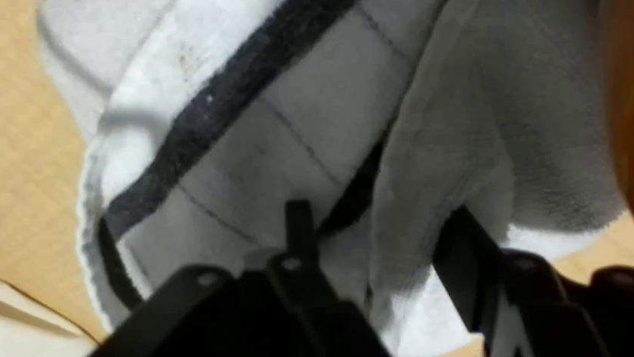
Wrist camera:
Work out how far the surface at 606,248 is from the camera's viewpoint.
0.230 m
What's the z-distance of the striped towel located at 272,120 from the camera?
0.150 m
Say which is more distant from the camera: the surface at 527,339 or the surface at 233,263.
the surface at 233,263
Does the surface at 72,1 lie beyond 0.3 m of the camera? Answer yes or no.
no
